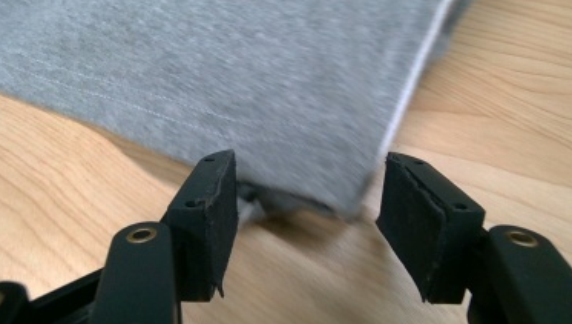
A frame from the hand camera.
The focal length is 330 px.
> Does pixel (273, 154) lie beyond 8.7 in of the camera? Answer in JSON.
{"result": false}
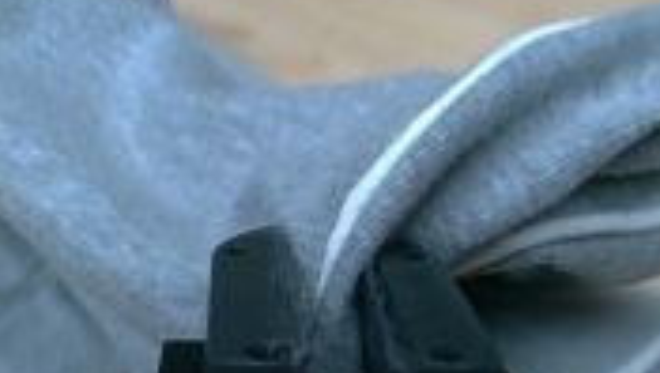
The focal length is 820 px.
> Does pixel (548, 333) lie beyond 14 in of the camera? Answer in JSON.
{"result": false}
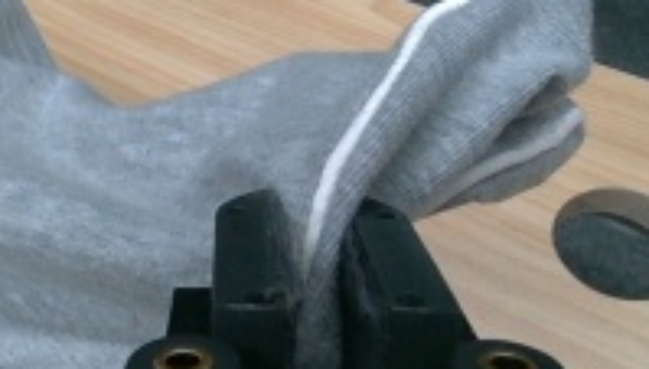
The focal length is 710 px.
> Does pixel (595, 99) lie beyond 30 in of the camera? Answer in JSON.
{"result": false}
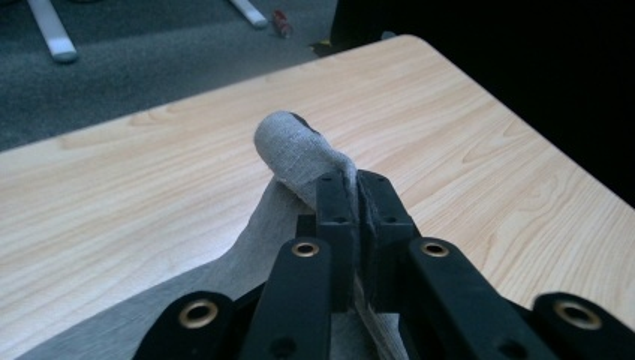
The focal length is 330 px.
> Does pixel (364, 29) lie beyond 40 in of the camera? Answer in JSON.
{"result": true}
